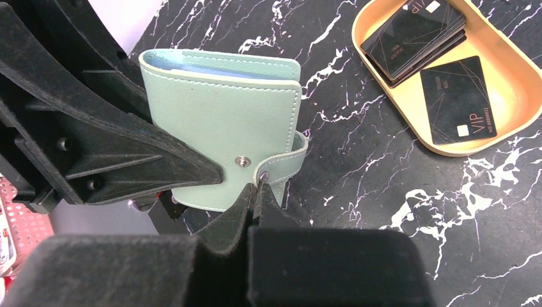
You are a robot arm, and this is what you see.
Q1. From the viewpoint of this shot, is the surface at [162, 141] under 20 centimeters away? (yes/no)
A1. yes

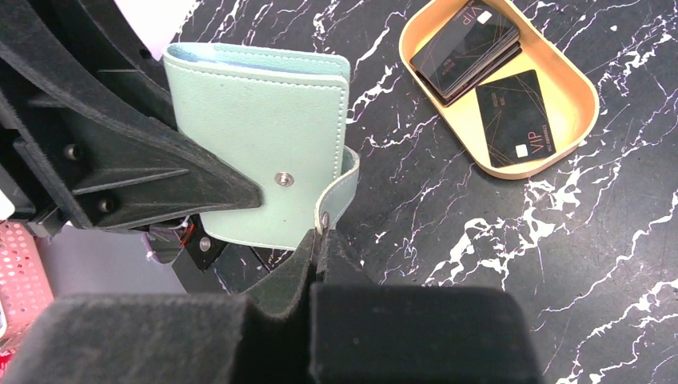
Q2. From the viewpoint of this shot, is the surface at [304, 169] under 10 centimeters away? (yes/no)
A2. no

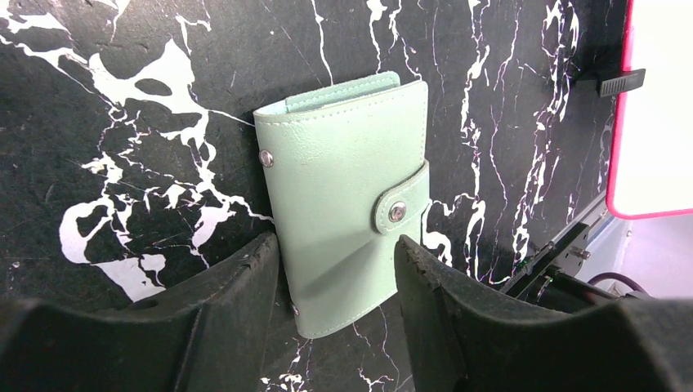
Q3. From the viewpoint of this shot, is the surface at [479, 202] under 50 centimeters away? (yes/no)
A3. yes

